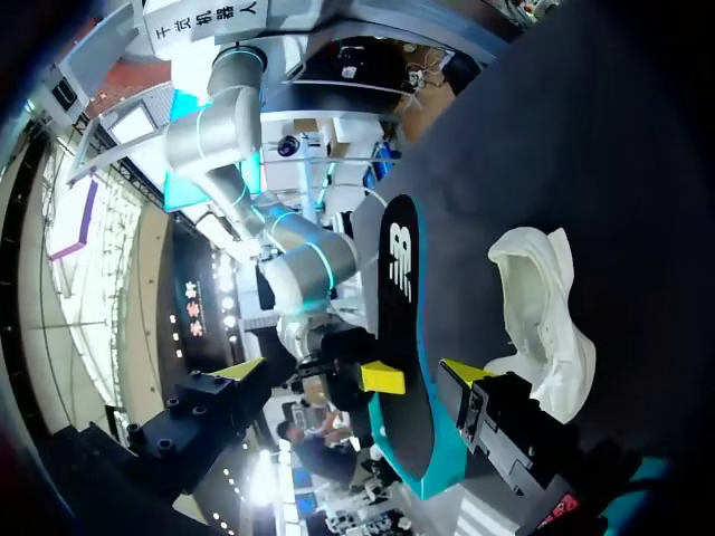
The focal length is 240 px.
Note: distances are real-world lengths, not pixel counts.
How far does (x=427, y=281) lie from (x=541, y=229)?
1.130ft

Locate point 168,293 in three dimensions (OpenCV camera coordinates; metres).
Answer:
(-4.852, 0.501, 4.718)

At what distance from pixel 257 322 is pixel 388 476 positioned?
514.4 cm

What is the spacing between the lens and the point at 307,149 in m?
2.43

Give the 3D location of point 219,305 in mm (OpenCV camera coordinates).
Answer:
(-3530, 824, 5408)

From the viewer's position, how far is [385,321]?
194mm

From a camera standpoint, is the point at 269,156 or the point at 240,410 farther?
the point at 269,156

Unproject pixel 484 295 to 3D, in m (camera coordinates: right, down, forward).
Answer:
(0.246, 0.041, 0.402)

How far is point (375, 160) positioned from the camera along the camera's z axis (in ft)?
5.31

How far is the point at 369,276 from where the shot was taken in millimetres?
975

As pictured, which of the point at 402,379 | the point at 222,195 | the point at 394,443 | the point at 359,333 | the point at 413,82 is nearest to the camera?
the point at 402,379

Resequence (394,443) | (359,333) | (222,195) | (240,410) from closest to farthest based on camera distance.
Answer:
1. (240,410)
2. (394,443)
3. (359,333)
4. (222,195)

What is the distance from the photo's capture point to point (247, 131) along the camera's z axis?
0.30 m

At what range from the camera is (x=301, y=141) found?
238.2cm

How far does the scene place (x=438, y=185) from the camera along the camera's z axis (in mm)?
481

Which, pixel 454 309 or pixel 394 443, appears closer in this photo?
pixel 394 443

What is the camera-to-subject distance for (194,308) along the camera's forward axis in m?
5.16

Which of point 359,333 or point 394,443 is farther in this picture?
point 359,333

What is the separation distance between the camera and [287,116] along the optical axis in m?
1.54

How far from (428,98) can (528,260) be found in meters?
1.76

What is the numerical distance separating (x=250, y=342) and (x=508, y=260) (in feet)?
20.82

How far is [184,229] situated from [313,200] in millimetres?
4864

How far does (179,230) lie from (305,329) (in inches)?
264.59
